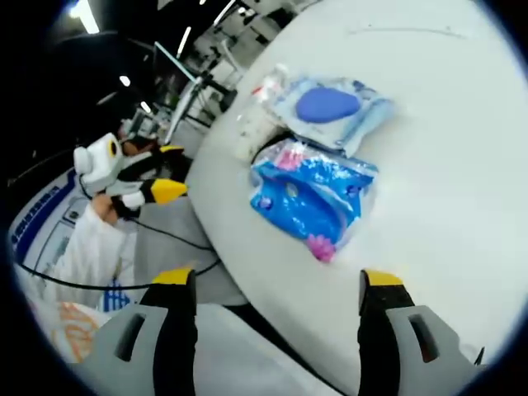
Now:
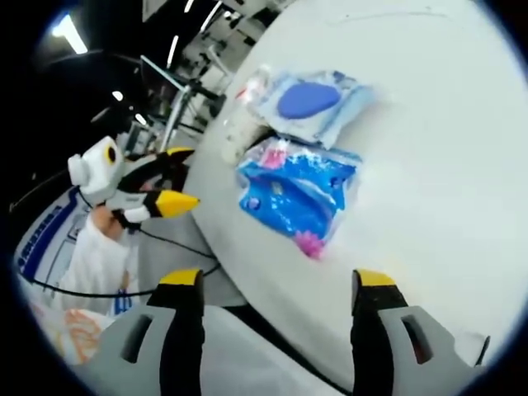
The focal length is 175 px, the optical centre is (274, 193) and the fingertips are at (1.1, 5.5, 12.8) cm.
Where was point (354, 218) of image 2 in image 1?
[369, 227]
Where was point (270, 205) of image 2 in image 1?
[283, 206]
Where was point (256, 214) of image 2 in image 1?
[268, 214]
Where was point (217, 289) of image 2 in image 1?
[216, 287]
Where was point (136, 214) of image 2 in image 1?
[133, 199]
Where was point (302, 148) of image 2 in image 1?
[320, 153]
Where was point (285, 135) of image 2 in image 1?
[304, 138]
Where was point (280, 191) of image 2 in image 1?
[295, 194]
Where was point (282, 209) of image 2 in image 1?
[295, 212]
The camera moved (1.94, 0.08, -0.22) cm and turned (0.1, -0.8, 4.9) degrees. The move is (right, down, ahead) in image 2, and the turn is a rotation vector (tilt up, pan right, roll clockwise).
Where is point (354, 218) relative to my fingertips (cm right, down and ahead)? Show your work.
Match in image 1: (369, 227)
Lens distortion: too large to triangulate
Estimated depth ≈ 15.2 cm
Right of the camera ≈ 7.6 cm
Down from the camera ≈ 2.4 cm
Offset = (right, down, depth) - fingertips = (7.6, 2.4, 15.2) - (1.1, 5.5, 12.8) = (6.5, -3.1, 2.4) cm
If I closed now, would that point be between the fingertips? no
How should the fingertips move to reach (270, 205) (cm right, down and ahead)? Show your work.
Match in image 1: (283, 206)
Lens distortion: small
Without the rotation = (283, 206) rotated by (-0.1, 0.8, -4.9) degrees = (287, 205)
Disparity in x = 287 - 270 = 17 px
Pixels from centre = 287 - 274 = 13 px
Depth = (focal length * move right - pixels from centre * move ahead) / disparity = (175 * 1.94 - 13 * (-0.22)) / 17 = (339.5 - (-2.86)) / 17 = 342.36 / 17 = 20.1 cm
Right of the camera = (x - centre x) * depth / focal length = (270 - 274) * 20.1 / 175 = -0.5 cm
Down from the camera = (y - centre y) * depth / focal length = (205 - 193) * 20.1 / 175 = 1.4 cm
Offset = (right, down, depth) - fingertips = (-0.5, 1.4, 20.1) - (1.1, 5.5, 12.8) = (-1.6, -4.1, 7.3) cm
If I closed now, would that point be between the fingertips? no
